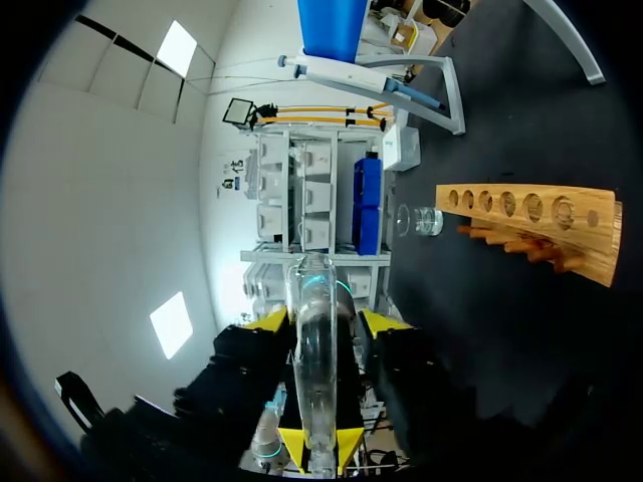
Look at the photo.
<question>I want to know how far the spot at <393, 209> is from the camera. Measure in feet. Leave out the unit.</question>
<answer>7.0</answer>
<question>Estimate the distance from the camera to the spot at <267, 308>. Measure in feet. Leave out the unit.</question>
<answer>6.7</answer>
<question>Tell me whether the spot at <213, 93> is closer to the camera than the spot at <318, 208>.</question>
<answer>No</answer>
